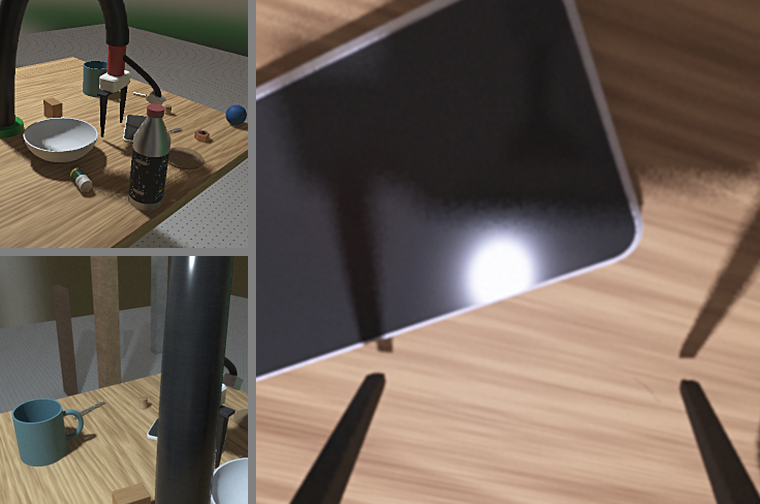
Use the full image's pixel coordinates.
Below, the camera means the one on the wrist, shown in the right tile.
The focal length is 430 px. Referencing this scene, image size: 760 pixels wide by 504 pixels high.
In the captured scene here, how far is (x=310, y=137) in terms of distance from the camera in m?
0.102

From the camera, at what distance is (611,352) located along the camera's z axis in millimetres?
138

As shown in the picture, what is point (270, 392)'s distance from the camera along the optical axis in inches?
6.17

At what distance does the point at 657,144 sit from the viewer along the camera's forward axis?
104mm

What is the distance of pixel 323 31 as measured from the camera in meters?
0.098

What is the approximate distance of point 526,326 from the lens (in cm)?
13.5

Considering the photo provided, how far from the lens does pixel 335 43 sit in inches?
3.89

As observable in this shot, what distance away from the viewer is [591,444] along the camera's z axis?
0.529ft
